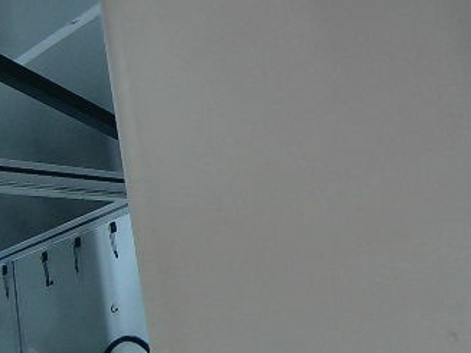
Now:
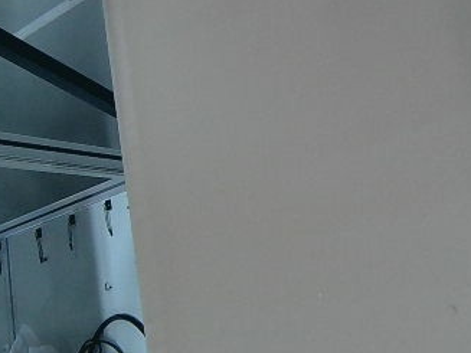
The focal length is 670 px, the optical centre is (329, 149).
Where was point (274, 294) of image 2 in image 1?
[277, 322]
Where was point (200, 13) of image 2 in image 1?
[199, 45]
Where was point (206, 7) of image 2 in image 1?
[205, 39]
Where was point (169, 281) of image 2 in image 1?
[174, 310]
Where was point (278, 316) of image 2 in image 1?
[282, 343]
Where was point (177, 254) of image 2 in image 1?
[182, 283]
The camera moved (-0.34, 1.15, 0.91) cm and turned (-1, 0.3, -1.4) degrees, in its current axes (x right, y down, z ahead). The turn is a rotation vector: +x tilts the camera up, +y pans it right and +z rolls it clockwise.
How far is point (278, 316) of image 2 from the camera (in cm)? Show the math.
Match in image 1: (282, 343)
Lens distortion: small
Without the rotation = (282, 343) rotated by (1, -0.3, 1.4) degrees = (274, 329)
Parallax in y = 329 − 316 = 13 px
Pixels from centre = 329 − 149 = 180 px
Depth = (focal length × move down − pixels from centre × move ahead) ÷ parallax = (670 × 1.15 − 180 × 0.91) ÷ 13 = (770.5 − 163.8) ÷ 13 = 606.7 ÷ 13 = 46.7 cm
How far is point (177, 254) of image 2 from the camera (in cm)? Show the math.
Match in image 1: (182, 283)
Lens distortion: small
Without the rotation = (182, 283) rotated by (1, -0.3, 1.4) degrees = (176, 267)
Parallax in y = 267 − 254 = 13 px
Pixels from centre = 267 − 149 = 118 px
Depth = (focal length × move down − pixels from centre × move ahead) ÷ parallax = (670 × 1.15 − 118 × 0.91) ÷ 13 = (770.5 − 107.38) ÷ 13 = 663.12 ÷ 13 = 51.0 cm
